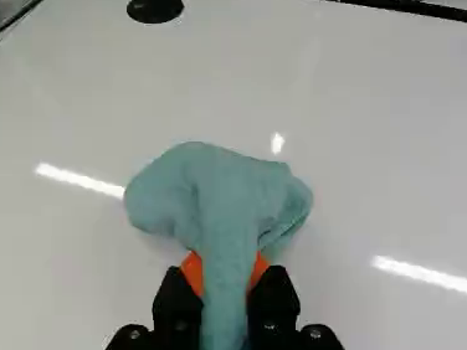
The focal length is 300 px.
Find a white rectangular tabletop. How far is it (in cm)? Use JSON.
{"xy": [398, 171], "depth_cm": 31.6}
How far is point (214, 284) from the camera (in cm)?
13.0
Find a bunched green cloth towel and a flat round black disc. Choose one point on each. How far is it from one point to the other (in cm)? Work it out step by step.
Bunched green cloth towel: pixel (214, 196), depth ≈ 15.1 cm
Flat round black disc: pixel (155, 8), depth ≈ 46.6 cm
Difference in the image plane ≈ 32.8 cm
Depth difference = 46.6 - 15.1 = 31.5 cm
Straight-line distance = √(difference in the image plane² + depth difference²) = √(32.8² + 31.5²) = 45.5 cm
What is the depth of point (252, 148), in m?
0.33
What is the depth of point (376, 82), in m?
0.38
